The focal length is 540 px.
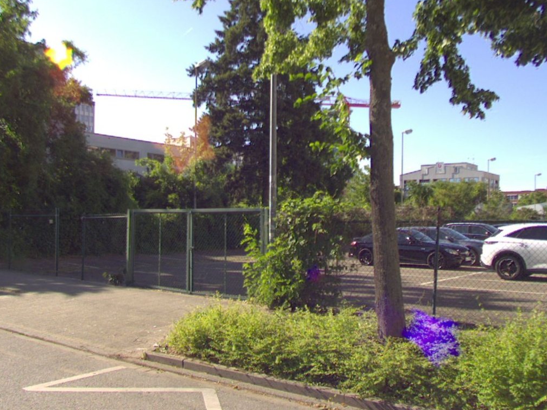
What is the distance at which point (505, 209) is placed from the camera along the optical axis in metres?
7.94

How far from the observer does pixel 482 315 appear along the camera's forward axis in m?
9.40

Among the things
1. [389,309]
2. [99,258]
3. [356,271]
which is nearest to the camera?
[356,271]

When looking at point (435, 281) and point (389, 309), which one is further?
point (435, 281)

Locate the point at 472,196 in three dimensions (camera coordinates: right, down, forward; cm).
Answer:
(2642, -101, 7409)

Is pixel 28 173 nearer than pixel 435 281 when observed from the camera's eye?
No

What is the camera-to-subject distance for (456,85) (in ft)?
18.9

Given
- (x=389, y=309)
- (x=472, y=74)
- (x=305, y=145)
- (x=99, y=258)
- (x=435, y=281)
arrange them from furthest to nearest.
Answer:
(x=305, y=145)
(x=99, y=258)
(x=435, y=281)
(x=389, y=309)
(x=472, y=74)

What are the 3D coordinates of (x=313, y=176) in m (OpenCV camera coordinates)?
(2.81, -1.97, 39.24)

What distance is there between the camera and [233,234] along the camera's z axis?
31.2 meters

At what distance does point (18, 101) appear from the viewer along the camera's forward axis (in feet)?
65.1

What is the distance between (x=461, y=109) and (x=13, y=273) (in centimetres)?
1372

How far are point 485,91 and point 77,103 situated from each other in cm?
2487

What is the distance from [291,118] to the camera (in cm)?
3729

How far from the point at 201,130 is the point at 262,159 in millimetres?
5662

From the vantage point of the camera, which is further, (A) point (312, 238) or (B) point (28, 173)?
(B) point (28, 173)

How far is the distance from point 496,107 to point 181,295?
7.52 meters

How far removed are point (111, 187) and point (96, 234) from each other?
7.54 feet

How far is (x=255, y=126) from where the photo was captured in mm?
36620

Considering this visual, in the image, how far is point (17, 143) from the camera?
22418mm

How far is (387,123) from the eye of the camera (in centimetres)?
529

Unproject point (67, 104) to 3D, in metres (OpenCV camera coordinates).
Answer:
(-10.40, -4.92, 26.73)

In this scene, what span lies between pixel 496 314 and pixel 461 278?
7.58 metres
